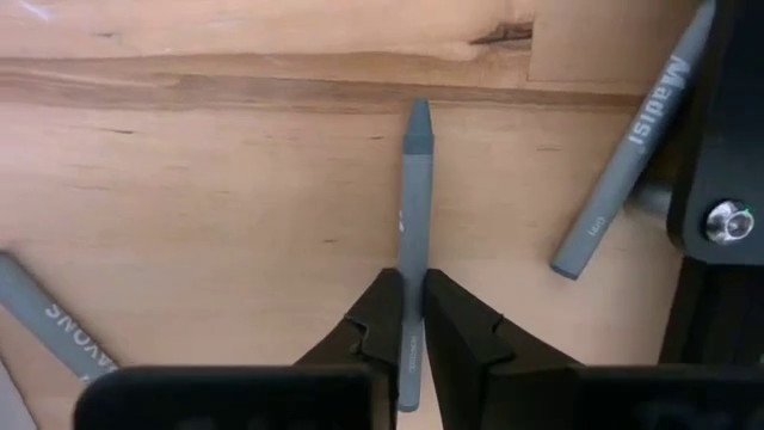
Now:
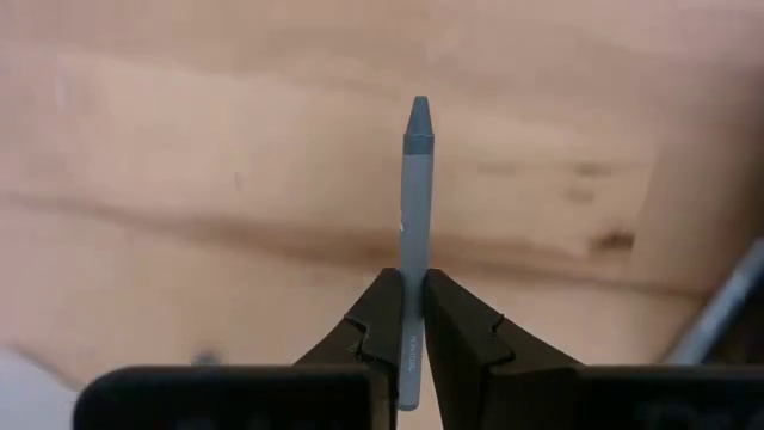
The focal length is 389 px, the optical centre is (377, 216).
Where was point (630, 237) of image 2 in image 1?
[525, 27]
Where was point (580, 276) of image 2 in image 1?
[470, 89]
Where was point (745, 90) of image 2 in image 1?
out of view
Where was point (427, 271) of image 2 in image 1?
on the gripper
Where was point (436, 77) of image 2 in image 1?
out of view
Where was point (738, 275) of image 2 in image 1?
[670, 61]
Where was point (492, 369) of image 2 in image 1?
on the gripper
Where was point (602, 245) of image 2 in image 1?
[492, 42]
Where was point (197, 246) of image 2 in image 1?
out of view
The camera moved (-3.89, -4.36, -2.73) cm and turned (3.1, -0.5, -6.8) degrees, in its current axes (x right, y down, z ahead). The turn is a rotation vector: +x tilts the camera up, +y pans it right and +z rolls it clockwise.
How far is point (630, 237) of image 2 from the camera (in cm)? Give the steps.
Match in image 1: (525, 27)
Lens distortion: small
With the camera's turn undone = (525, 27) rotated by (-3.1, 0.5, 6.8) degrees = (545, 70)
Disparity in y = 70 − 237 = -167 px
Pixels from centre = 70 − 216 = -146 px
Depth = (focal length × move down − pixels from centre × move ahead) / disparity = (389 × (-4.36) − (-146) × (-2.73)) / (-167) = (-1696.04 − 398.58) / (-167) = -2094.62 / (-167) = 12.5 cm
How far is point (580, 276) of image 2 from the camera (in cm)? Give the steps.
Match in image 1: (470, 89)
Lens distortion: small
With the camera's turn undone = (470, 89) rotated by (-3.1, 0.5, 6.8) degrees = (485, 123)
Disparity in y = 123 − 276 = -153 px
Pixels from centre = 123 − 216 = -93 px
Depth = (focal length × move down − pixels from centre × move ahead) / disparity = (389 × (-4.36) − (-93) × (-2.73)) / (-153) = (-1696.04 − 253.89) / (-153) = -1949.93 / (-153) = 12.7 cm
